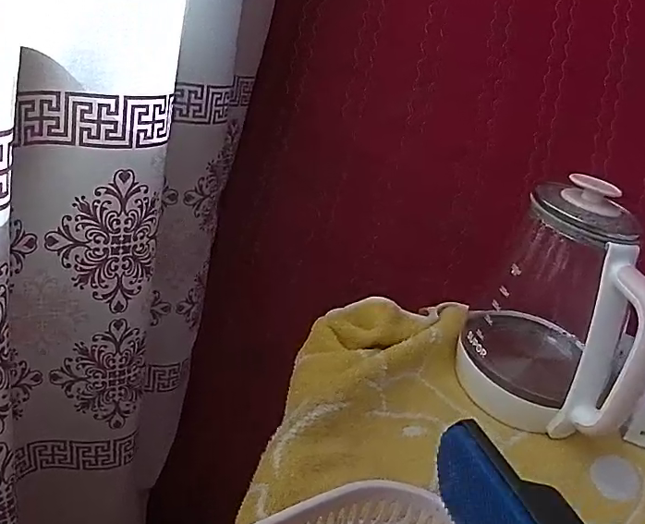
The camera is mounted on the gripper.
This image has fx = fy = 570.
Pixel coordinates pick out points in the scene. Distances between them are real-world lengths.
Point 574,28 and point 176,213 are 0.68 m apart.
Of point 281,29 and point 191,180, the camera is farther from point 281,29.
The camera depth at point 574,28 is 0.80 m.
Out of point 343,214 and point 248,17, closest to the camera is point 248,17.
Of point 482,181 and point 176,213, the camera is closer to point 176,213.
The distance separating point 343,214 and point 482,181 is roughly 0.23 m.
